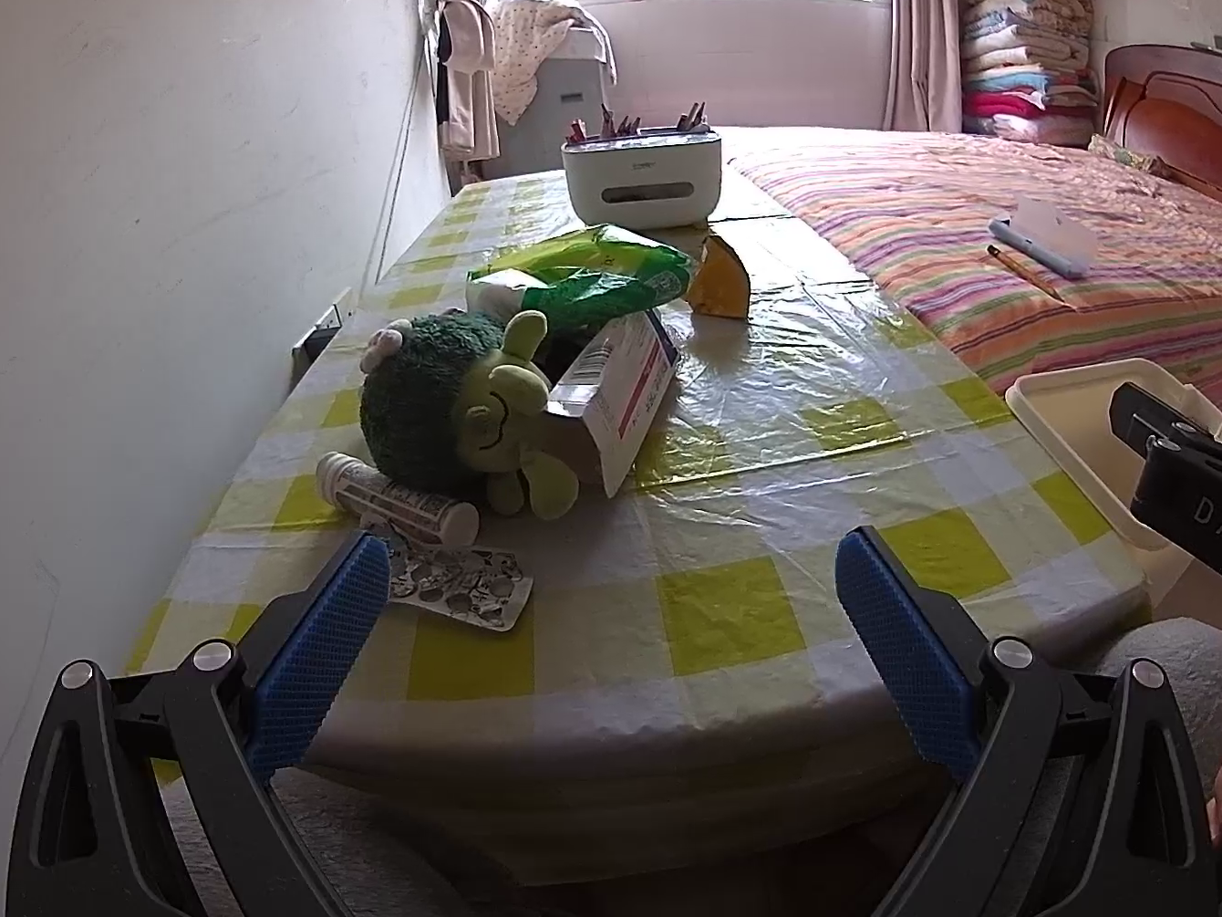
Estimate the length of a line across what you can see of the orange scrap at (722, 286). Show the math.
Actual span: about 6.1 cm
Edges: (712, 317), (735, 250)
Span in pixels = sqrt((735 - 712)^2 + (317 - 250)^2) = 71 px
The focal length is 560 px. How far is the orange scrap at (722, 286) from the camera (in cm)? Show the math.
Distance = focal length * actual span / span in pixels = 560 * 6.1 / 71 = 48.1 cm
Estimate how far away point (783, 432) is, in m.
0.334
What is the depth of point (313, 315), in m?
0.858
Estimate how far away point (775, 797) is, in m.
0.189
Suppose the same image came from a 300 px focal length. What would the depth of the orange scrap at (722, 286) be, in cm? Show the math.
Distance = focal length * actual span / span in pixels = 300 * 6.1 / 71 = 25.8 cm
